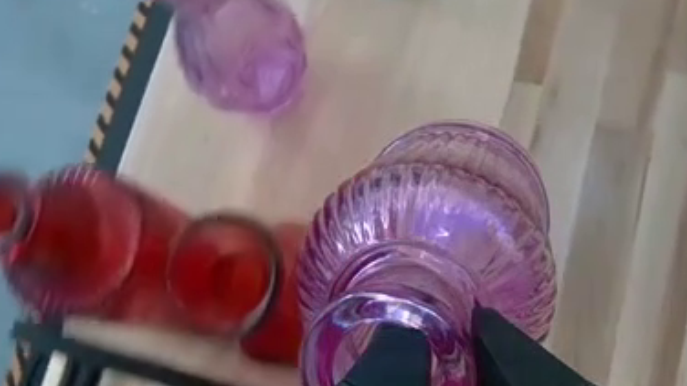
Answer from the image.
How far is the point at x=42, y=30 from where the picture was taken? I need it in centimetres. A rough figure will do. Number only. 164
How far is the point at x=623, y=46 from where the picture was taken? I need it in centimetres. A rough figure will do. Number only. 44
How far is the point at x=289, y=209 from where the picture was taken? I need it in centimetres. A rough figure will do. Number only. 31
